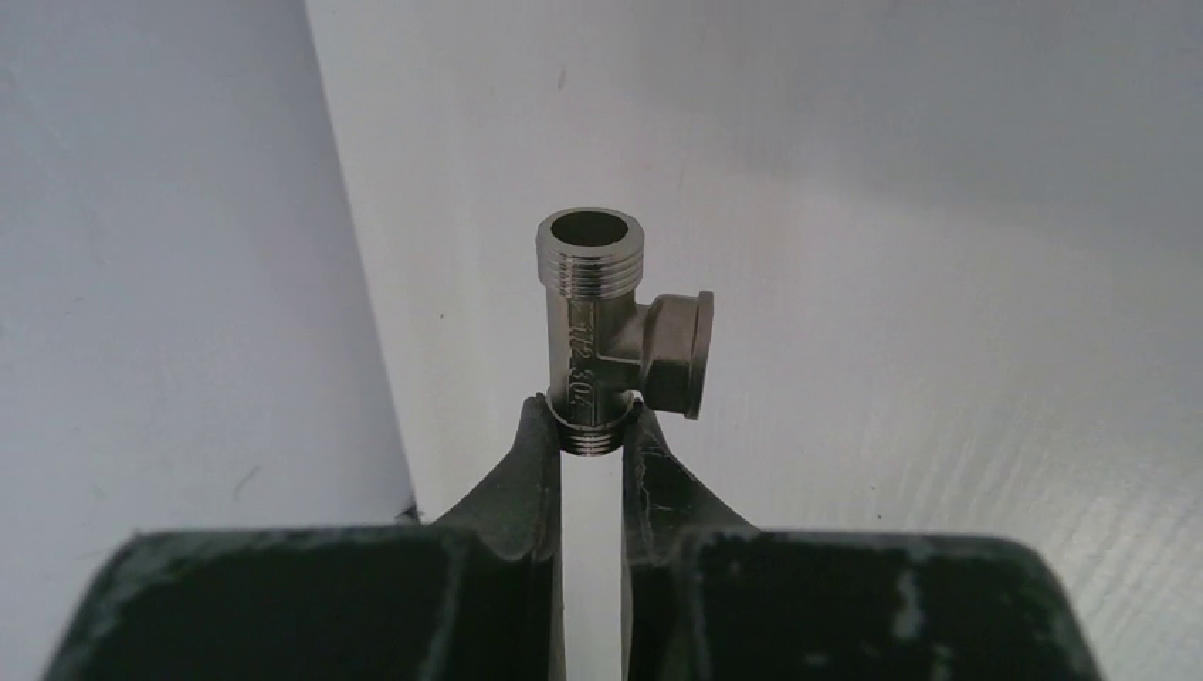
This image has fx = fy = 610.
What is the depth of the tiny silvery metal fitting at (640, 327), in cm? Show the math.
True span ≈ 3.2 cm
Opposite edges: (548, 334), (711, 322)
Span in the image = √((711 − 548)² + (334 − 322)²) = 163 px
Distance from the camera = focal length × true span ÷ span in the image = 610 × 3.2 ÷ 163 = 12.0 cm
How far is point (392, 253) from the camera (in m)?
0.388
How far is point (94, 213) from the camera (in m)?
0.364
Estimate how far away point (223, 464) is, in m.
0.480
